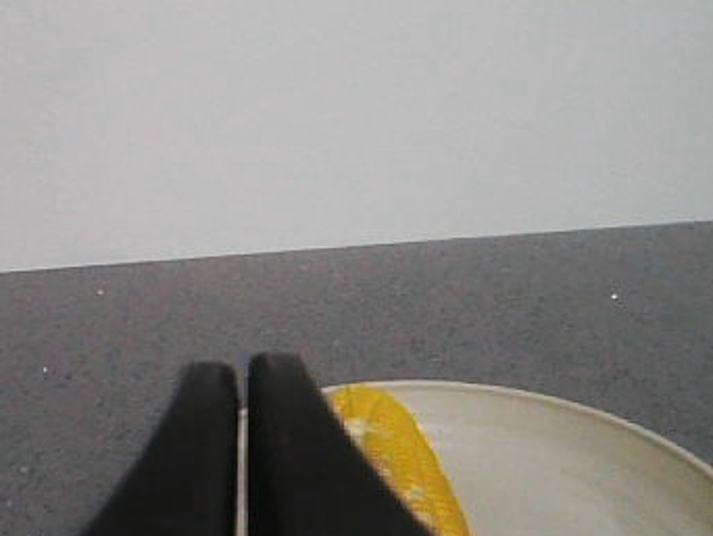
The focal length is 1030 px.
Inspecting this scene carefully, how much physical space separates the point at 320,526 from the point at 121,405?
0.40 meters

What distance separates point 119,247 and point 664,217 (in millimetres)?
353

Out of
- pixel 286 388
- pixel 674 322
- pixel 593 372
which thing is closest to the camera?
pixel 286 388

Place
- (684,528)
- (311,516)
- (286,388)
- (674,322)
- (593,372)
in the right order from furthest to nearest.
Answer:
(674,322) → (593,372) → (684,528) → (286,388) → (311,516)

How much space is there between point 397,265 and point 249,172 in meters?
0.11

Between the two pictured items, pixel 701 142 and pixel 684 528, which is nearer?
pixel 684 528

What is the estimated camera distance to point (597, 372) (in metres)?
0.49

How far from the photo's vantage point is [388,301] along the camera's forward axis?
0.58 m

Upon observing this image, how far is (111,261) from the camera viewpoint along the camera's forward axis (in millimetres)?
669

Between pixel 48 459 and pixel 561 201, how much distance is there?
15.20 inches

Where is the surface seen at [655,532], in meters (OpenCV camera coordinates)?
(0.092, 0.082, 0.349)

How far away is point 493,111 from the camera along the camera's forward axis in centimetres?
66.3

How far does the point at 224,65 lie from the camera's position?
0.64 metres

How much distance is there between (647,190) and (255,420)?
0.62m

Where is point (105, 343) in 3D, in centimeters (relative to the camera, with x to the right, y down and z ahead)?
(-13.3, 4.0, 53.7)

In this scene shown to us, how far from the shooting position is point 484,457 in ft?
1.28

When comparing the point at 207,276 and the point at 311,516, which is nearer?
the point at 311,516

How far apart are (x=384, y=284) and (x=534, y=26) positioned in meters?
0.19

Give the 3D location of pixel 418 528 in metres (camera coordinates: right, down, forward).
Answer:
(0.005, 0.020, 0.084)

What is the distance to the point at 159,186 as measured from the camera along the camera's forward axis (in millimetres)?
657

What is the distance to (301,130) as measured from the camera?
654mm

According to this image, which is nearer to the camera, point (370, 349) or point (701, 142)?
point (370, 349)

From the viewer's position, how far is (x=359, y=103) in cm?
65.3
